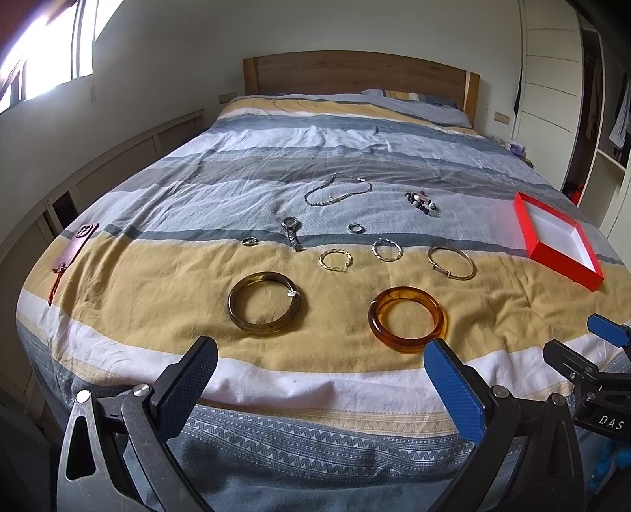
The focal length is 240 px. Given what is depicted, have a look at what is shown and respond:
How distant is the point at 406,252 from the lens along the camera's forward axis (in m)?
0.306

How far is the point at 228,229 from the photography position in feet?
1.124

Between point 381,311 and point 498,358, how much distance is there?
5.25 inches

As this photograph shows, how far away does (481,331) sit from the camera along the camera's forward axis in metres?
0.209

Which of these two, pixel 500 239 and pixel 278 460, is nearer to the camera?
pixel 278 460

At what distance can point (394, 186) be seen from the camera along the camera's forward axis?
0.453 metres

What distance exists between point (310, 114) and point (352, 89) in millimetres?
627

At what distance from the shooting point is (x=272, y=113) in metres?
1.166

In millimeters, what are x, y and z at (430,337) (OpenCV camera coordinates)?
(100, 63, 200)

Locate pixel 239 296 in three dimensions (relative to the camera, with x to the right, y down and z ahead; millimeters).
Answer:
(-88, 31, 254)

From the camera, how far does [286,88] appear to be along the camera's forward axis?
1.480 meters

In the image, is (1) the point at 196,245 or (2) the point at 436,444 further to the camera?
(1) the point at 196,245

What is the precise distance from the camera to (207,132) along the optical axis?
933mm

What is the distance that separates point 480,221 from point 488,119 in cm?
197.7

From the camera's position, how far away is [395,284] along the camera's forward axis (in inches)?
10.29

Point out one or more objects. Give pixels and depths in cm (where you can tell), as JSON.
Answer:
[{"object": "amber bangle", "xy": [406, 318]}, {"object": "strap", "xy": [74, 247]}, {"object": "bead bracelet", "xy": [422, 202]}, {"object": "olive-brown bangle", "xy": [263, 302]}, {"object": "watch", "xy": [292, 232], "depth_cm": 34.3}, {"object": "chain necklace", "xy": [337, 190]}]

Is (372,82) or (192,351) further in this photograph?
(372,82)

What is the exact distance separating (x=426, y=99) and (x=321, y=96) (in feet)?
2.560
